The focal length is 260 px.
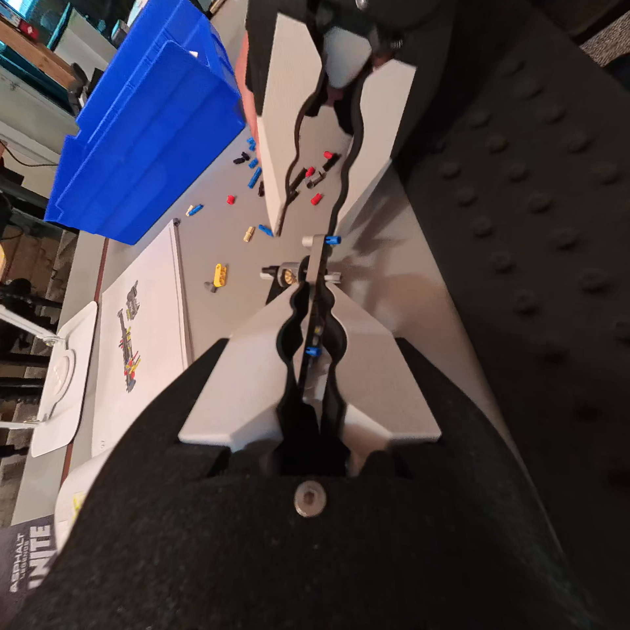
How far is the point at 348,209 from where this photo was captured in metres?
0.16

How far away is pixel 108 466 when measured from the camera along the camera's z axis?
5.8cm

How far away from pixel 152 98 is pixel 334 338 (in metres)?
0.34

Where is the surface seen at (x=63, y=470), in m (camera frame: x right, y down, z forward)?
(-0.340, 0.210, 0.357)

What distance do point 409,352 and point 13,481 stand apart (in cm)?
355.7

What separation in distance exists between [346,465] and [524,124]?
0.21m

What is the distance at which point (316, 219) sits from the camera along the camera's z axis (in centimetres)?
22.7

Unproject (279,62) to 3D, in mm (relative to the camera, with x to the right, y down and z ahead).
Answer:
(-17, -122, 128)

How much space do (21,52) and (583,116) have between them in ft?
16.13

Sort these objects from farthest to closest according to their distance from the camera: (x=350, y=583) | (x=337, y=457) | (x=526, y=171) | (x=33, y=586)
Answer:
1. (x=33, y=586)
2. (x=337, y=457)
3. (x=526, y=171)
4. (x=350, y=583)

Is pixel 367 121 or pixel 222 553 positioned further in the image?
pixel 367 121

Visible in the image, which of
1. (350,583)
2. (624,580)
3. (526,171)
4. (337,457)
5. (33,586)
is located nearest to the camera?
(350,583)

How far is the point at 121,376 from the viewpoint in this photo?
0.33 metres

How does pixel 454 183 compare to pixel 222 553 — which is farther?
pixel 454 183

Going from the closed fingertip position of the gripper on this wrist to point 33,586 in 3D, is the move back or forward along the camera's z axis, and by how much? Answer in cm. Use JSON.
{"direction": "forward", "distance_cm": 11.6}

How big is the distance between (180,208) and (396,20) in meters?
0.34

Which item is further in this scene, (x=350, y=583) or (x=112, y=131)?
(x=112, y=131)

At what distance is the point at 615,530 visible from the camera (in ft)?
0.29

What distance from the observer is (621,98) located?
11.8cm

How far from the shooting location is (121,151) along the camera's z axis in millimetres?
308

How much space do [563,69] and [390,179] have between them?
9.7cm

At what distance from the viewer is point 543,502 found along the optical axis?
0.347 ft

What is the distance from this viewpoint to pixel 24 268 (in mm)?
2981

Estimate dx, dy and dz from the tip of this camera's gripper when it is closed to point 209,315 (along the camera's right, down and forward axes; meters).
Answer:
(-0.109, 0.015, 0.120)

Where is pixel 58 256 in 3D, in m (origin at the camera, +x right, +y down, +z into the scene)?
(-3.326, -0.764, 3.429)

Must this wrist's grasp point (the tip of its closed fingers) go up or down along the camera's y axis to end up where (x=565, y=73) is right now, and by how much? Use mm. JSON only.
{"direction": "up", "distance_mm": 106}

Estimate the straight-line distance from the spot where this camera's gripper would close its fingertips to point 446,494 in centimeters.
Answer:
11.6
